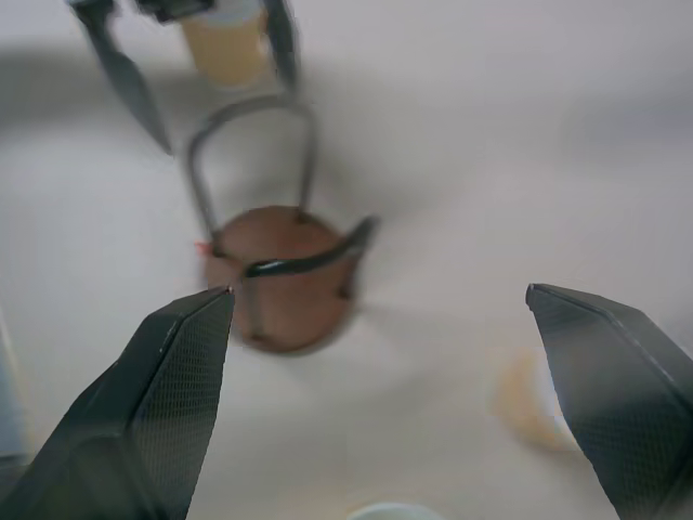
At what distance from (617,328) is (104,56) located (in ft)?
0.80

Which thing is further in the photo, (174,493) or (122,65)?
(122,65)

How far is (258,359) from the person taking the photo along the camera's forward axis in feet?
0.90

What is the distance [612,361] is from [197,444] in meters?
0.07

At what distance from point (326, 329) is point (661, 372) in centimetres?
23.5

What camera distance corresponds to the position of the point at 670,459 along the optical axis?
0.202 ft

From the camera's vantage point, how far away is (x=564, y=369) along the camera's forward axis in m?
0.09

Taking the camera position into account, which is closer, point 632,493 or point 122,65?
point 632,493

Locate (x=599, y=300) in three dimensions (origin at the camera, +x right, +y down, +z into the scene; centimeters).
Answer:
(5.0, 0.8, 8.2)

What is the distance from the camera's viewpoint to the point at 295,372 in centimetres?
27.6

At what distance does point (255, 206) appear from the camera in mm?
312

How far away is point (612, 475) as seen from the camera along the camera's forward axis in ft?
0.23

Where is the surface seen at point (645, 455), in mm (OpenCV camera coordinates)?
(46, 30, 64)

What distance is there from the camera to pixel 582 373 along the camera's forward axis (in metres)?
0.08

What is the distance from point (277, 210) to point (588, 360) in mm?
258

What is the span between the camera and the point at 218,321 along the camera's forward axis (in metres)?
0.09

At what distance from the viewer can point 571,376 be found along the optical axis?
0.08 m

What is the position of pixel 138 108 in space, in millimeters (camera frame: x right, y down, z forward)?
(-104, -77, 215)

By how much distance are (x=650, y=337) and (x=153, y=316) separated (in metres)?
0.09

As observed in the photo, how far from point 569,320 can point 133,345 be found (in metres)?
0.08
